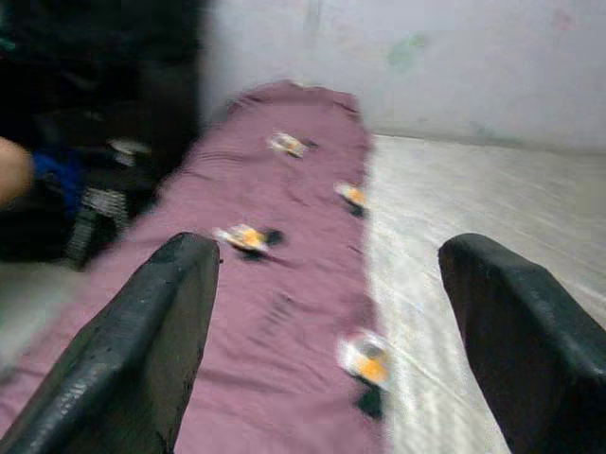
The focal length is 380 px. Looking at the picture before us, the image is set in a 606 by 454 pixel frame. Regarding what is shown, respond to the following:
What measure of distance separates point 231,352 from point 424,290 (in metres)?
0.355

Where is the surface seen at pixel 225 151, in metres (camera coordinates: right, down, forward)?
(-0.211, -0.192, 1.055)

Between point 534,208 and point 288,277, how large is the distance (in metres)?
0.673

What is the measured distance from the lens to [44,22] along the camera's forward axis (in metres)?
0.937

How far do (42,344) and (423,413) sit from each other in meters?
0.537

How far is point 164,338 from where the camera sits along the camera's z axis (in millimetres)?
64

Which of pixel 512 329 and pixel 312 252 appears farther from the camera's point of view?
pixel 312 252

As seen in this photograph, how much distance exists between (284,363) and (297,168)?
1.899 ft

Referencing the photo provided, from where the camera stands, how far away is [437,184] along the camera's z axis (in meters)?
1.037

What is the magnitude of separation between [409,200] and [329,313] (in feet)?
1.535

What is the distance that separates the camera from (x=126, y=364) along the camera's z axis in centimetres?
5.5

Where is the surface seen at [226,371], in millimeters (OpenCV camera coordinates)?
(-101, 198, 511)

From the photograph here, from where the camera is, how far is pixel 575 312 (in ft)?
0.210

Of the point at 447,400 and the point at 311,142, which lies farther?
the point at 311,142

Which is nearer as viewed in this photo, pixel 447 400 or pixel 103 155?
pixel 447 400

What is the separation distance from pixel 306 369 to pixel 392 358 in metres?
0.136

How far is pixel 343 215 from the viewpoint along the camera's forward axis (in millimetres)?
852

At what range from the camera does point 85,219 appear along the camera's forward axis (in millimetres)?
1154

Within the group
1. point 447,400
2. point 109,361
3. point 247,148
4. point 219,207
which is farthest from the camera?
point 247,148

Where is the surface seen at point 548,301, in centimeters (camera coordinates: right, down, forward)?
(4.2, 1.4, 6.7)

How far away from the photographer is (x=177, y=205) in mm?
861

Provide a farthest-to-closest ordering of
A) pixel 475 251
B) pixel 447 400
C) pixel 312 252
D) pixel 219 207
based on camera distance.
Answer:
pixel 219 207, pixel 312 252, pixel 447 400, pixel 475 251

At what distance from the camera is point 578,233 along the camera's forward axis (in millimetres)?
869
